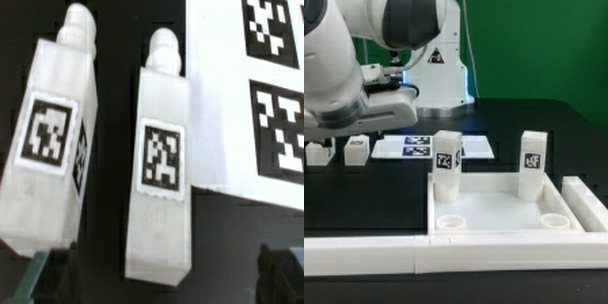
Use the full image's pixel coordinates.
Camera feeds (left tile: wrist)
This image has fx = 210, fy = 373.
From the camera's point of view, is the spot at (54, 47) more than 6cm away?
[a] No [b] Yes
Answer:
b
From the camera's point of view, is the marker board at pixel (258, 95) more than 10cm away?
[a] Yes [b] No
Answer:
a
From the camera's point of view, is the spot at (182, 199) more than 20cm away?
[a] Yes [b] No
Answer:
b
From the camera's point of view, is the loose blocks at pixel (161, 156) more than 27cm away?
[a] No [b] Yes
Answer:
a
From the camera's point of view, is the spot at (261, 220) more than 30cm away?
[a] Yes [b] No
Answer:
b
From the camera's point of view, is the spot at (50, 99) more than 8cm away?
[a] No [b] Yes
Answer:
b
